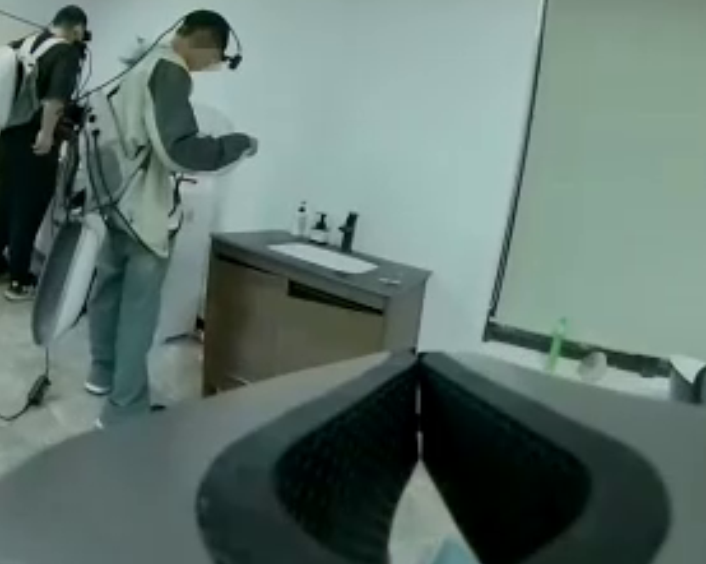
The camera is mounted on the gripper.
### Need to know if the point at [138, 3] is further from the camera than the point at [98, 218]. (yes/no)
Yes

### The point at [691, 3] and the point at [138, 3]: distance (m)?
3.88

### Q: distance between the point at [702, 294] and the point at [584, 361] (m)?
0.61

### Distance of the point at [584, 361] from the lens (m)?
1.59

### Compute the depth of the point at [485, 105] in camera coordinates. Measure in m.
1.47

